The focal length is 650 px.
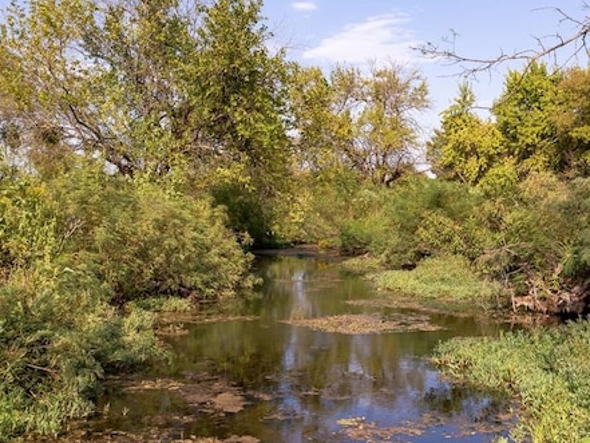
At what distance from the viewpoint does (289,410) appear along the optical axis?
9.30 metres

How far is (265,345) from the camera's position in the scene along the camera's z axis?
13635mm

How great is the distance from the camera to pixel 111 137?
22.6 m

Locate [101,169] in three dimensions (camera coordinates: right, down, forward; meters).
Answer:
(-5.28, -1.42, 18.01)

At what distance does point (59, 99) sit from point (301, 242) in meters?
26.9

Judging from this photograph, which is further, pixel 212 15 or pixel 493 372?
pixel 212 15

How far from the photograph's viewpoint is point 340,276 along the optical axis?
27484mm

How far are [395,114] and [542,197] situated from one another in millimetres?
27913

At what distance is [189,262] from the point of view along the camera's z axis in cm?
1904

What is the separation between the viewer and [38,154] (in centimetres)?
2251

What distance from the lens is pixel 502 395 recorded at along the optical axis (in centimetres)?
979

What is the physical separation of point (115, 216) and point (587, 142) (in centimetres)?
1997

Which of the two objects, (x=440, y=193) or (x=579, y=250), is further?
(x=440, y=193)

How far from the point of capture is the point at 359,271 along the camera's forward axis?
2953 centimetres

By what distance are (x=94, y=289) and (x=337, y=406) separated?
16.2 feet

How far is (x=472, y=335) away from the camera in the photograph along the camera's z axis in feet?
46.7

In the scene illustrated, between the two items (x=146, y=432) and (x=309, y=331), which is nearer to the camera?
(x=146, y=432)

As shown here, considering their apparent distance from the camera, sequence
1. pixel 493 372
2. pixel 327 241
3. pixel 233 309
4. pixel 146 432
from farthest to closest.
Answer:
pixel 327 241 → pixel 233 309 → pixel 493 372 → pixel 146 432

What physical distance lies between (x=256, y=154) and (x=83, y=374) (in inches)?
613

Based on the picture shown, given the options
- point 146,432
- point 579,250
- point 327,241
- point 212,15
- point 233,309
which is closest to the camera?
point 146,432

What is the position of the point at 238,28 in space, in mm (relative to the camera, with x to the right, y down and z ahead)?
(-1889, -6500, 22132)

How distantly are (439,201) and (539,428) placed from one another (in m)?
19.0

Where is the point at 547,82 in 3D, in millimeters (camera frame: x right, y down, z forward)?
(13008, -7158, 33152)
